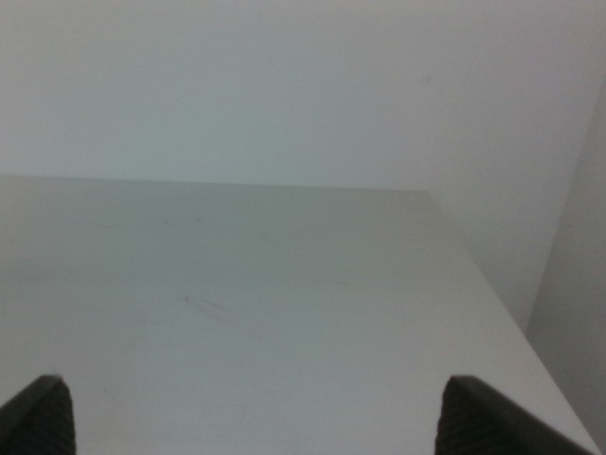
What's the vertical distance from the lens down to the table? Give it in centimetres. approximately 25.1 centimeters
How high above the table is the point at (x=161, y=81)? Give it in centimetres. approximately 10.6 centimeters
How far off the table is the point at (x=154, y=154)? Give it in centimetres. approximately 3.0 centimeters
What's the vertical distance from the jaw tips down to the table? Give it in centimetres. approximately 16.8 centimeters
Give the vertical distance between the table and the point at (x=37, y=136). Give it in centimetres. approximately 4.3 centimeters
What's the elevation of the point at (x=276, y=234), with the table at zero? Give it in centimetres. approximately 0.0 centimeters
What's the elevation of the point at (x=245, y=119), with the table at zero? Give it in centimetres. approximately 7.1 centimeters
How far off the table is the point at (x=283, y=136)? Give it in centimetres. approximately 5.5 centimeters
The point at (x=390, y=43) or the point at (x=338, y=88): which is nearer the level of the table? the point at (x=338, y=88)
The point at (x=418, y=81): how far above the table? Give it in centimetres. approximately 11.7 centimeters
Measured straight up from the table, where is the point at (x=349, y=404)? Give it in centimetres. approximately 0.0 centimeters
